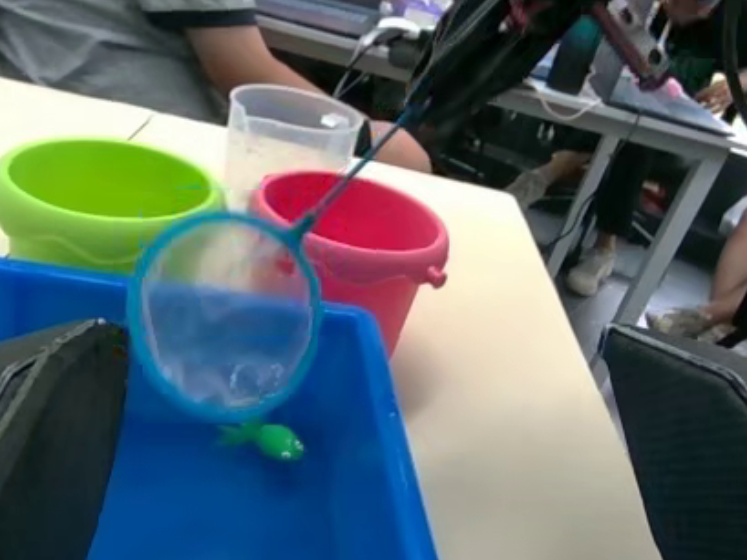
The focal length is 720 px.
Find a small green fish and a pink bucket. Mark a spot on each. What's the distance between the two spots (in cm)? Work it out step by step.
Small green fish: pixel (276, 442), depth ≈ 31.2 cm
Pink bucket: pixel (380, 259), depth ≈ 32.0 cm
Gap in the image plane ≈ 9.2 cm
Depth gap = 32.0 - 31.2 = 0.8 cm
Straight-line distance = √(gap in the image plane² + depth gap²) = √(9.2² + 0.8²) = 9.2 cm
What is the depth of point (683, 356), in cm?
8.1
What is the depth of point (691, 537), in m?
0.078
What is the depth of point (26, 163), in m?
0.371
